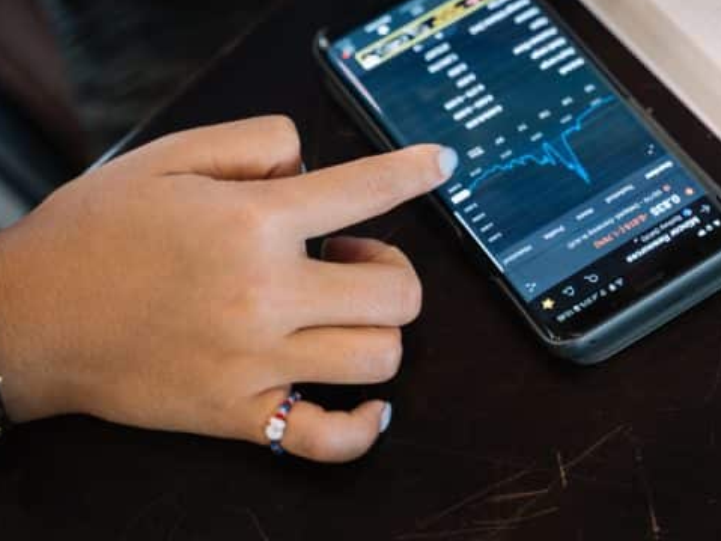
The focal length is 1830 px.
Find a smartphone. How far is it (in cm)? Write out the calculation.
Position in the image: (541, 157)
Edge pixels: (390, 6), (685, 308)
Apparent size = sqrt((685 - 390)**2 + (308 - 6)**2) = 422 px
Actual size ~ 15.4 cm
Distance from the camera = focal length * actual size / apparent size = 1830 * 15.4 / 422 = 66.8 cm
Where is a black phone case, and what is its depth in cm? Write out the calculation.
Position in the image: (646, 305)
Edge pixels: (321, 30), (691, 305)
Apparent size = sqrt((691 - 321)**2 + (305 - 30)**2) = 461 px
Actual size ~ 16.4 cm
Distance from the camera = focal length * actual size / apparent size = 1830 * 16.4 / 461 = 65.1 cm
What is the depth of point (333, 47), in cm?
69.4
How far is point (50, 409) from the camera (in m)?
0.640
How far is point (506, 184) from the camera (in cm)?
66.5
